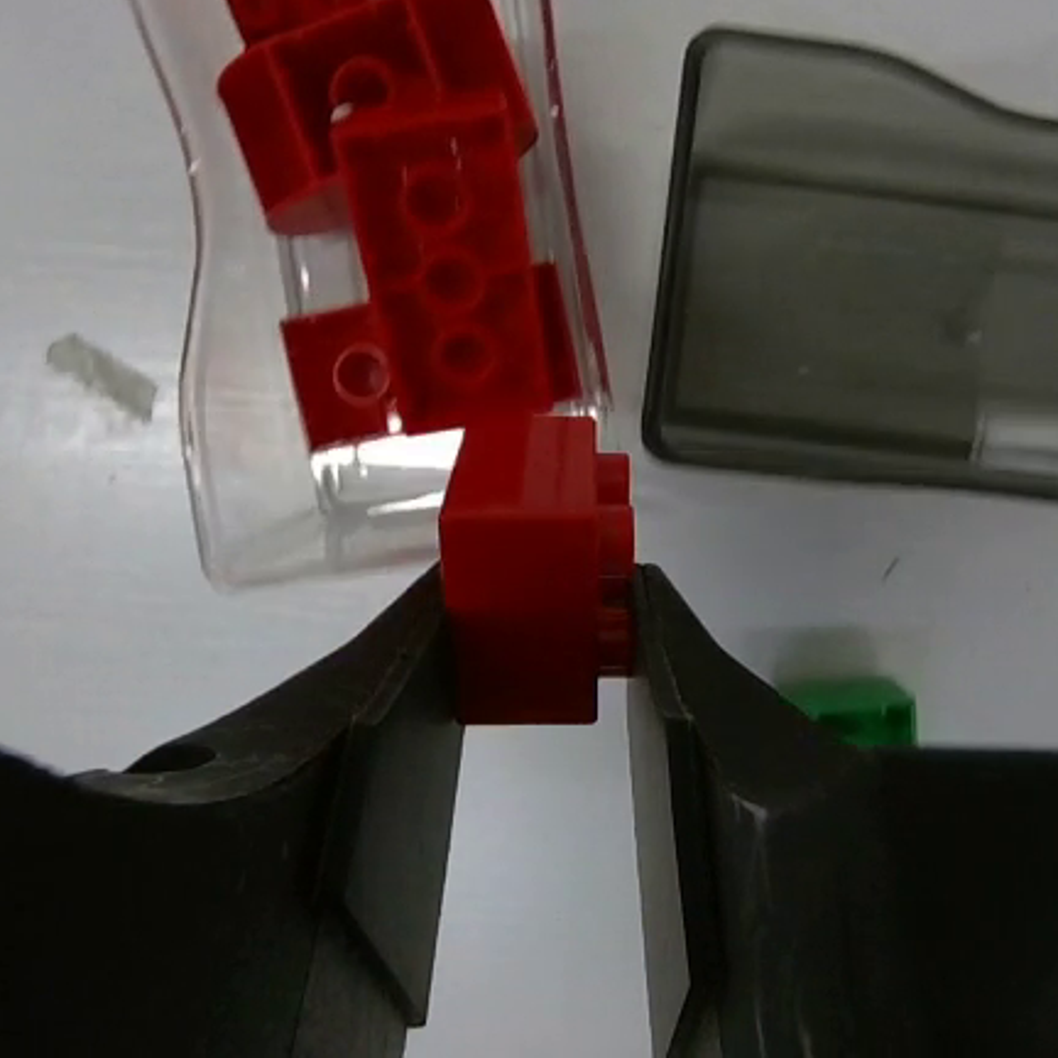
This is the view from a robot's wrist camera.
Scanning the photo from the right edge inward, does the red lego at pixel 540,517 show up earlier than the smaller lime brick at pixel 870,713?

No.

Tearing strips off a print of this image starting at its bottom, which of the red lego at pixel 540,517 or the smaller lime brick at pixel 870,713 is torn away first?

The smaller lime brick.

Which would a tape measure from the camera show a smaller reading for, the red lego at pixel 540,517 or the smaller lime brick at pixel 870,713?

The red lego.

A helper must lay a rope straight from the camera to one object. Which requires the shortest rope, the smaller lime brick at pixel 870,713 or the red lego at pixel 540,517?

The red lego.

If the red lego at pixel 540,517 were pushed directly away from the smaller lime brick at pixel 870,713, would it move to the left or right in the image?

Left.

